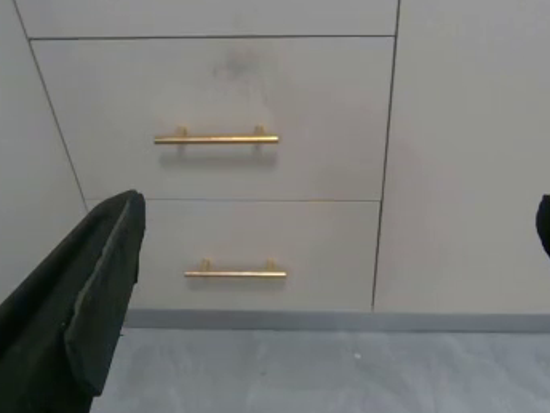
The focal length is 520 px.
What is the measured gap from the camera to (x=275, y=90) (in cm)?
65.6

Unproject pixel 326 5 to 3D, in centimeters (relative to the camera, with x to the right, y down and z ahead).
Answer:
(5.8, -22.5, 58.7)

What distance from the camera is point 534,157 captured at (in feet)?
2.302

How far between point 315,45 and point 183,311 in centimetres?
55.6

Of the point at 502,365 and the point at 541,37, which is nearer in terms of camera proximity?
the point at 541,37

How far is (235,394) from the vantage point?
2.825 ft

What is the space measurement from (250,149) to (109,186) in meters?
0.215

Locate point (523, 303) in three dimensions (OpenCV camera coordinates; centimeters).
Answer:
(44.4, 17.3, 90.1)

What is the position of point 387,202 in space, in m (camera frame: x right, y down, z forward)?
(0.167, -0.006, 0.765)

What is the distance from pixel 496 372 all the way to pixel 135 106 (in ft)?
2.329

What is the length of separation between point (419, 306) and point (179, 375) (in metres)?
0.436

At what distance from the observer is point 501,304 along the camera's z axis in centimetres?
90.7

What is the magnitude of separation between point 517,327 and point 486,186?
1.108ft

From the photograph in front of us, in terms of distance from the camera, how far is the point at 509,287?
873 mm

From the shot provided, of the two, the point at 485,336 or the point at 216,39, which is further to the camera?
the point at 485,336

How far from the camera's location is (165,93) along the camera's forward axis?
0.662 meters

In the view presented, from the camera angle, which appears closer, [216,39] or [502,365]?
[216,39]

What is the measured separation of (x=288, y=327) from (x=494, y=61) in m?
0.565

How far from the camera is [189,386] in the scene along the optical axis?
2.874 ft

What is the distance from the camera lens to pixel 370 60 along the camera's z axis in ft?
2.050

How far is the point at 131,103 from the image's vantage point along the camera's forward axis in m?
0.673
